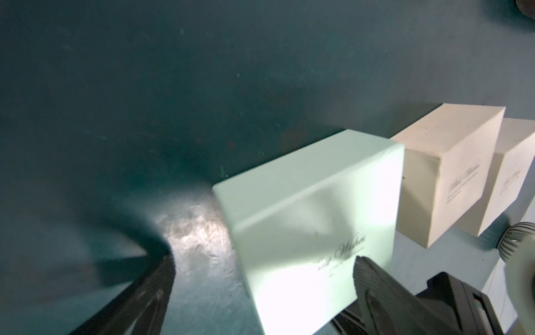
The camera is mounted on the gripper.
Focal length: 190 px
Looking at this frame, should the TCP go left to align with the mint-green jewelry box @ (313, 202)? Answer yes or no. No.
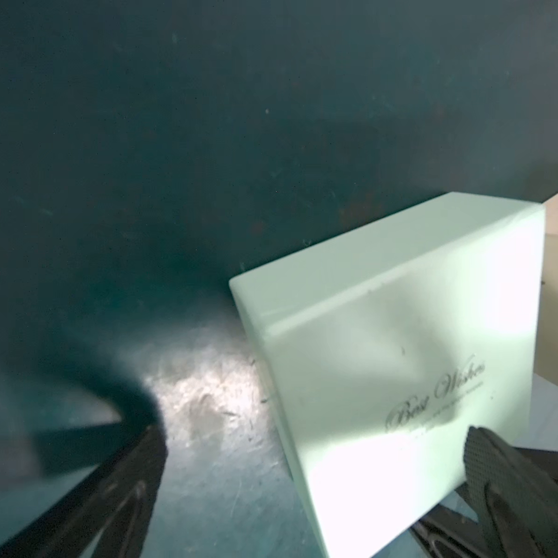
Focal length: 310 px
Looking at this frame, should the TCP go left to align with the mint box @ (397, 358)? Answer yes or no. No.
